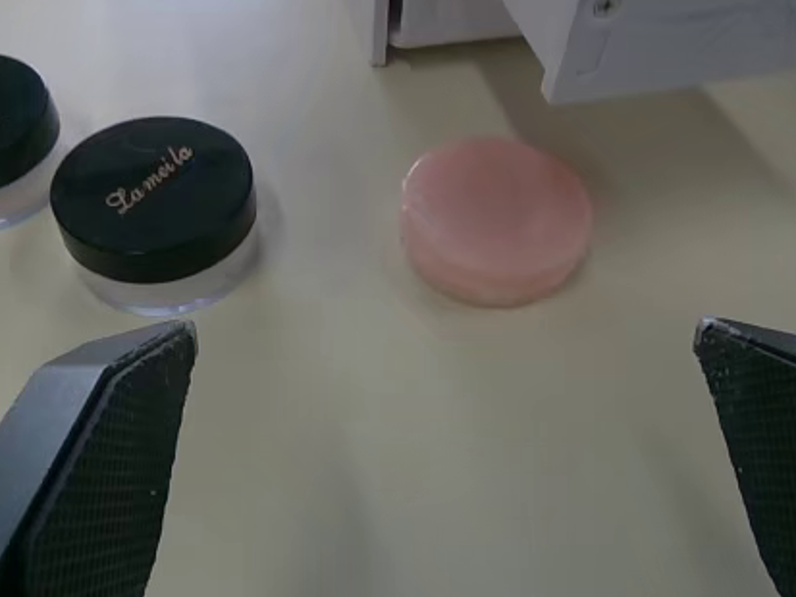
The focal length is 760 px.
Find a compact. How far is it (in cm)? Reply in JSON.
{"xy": [155, 195], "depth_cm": 19.8}
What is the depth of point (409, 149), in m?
0.24
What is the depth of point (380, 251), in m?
0.22
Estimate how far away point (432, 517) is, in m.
0.17
